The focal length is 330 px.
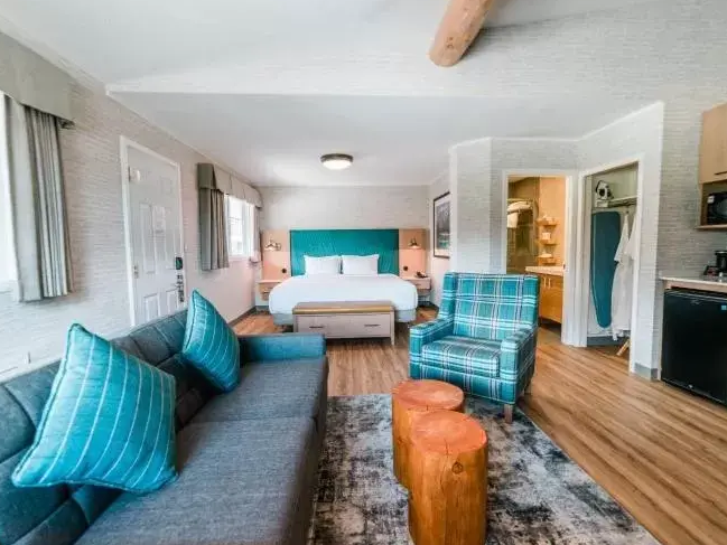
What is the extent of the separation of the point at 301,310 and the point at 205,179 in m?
1.96

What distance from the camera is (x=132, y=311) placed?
2712mm

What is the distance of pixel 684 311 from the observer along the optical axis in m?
2.48

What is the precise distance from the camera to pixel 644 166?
2818 millimetres

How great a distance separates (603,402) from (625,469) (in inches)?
32.6

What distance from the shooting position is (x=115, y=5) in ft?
6.10

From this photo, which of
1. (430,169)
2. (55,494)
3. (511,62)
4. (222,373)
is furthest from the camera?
(430,169)

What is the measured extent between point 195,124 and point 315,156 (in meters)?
1.45

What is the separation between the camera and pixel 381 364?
10.7 ft

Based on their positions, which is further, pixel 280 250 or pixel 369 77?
pixel 280 250

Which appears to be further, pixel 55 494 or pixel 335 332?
pixel 335 332

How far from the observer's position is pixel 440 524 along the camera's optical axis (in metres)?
1.17

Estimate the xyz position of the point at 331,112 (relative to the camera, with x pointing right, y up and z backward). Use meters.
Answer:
(-0.28, 1.40, -2.85)

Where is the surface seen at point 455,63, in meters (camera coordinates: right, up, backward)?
(0.72, 1.64, -2.54)

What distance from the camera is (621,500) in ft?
4.81

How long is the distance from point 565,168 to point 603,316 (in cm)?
174

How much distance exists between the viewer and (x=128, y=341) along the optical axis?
1391 millimetres

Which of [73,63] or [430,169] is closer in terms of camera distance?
[73,63]

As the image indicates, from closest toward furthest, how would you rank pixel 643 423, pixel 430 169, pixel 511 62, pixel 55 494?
1. pixel 55 494
2. pixel 643 423
3. pixel 511 62
4. pixel 430 169

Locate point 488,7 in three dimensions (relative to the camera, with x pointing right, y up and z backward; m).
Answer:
(0.73, 1.55, -1.88)

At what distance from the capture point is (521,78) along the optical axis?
257 centimetres

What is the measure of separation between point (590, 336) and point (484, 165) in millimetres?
2343

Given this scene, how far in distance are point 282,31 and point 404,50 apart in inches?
36.2
